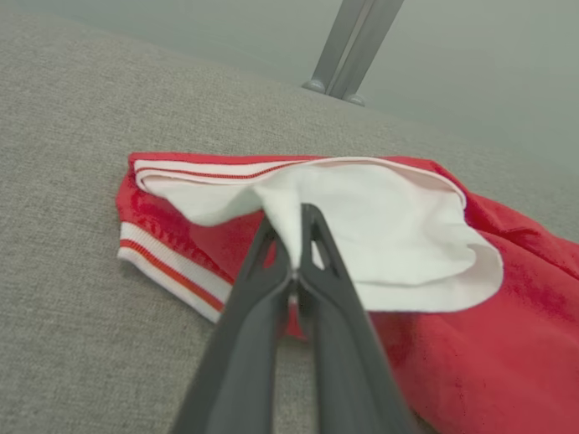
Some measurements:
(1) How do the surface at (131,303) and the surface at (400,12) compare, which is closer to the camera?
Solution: the surface at (131,303)
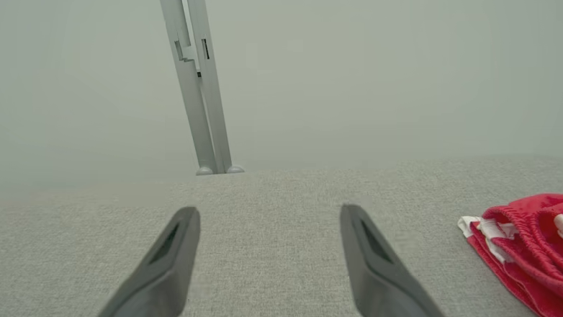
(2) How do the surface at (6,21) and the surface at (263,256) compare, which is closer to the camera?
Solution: the surface at (263,256)
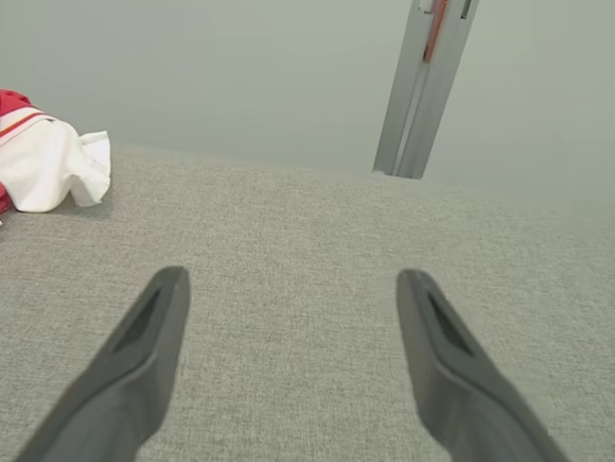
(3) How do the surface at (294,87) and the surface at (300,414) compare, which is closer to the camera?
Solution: the surface at (300,414)
